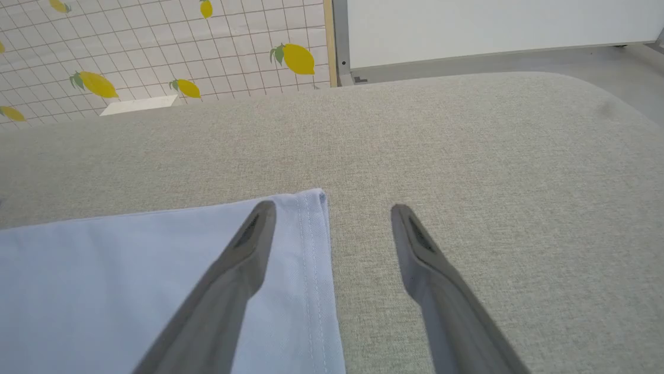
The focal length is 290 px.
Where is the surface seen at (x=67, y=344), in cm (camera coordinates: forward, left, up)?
(15.5, 14.9, -8.9)

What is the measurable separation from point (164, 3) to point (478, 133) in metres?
0.783

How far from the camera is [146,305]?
0.168 metres

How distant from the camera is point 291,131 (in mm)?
284

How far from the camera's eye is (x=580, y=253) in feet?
0.586

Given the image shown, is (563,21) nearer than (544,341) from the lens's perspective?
No

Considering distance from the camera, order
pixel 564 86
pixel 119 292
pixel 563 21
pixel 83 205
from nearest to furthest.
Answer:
pixel 119 292 < pixel 83 205 < pixel 564 86 < pixel 563 21

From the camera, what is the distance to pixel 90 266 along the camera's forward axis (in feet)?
0.615

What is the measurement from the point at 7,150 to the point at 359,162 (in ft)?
1.343

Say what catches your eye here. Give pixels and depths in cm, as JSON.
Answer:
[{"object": "white grid-lined wall", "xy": [121, 19], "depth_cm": 69.2}]

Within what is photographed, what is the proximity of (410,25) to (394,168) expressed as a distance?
34.17 inches

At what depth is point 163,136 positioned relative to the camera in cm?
30.0

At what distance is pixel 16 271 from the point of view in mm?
189

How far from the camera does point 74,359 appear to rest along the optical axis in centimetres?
15.0

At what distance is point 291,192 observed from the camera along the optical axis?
22.2 centimetres

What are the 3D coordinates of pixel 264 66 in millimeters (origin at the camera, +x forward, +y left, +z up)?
(806, 188, 336)

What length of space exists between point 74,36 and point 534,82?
1.015m

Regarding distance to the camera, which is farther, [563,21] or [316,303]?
[563,21]
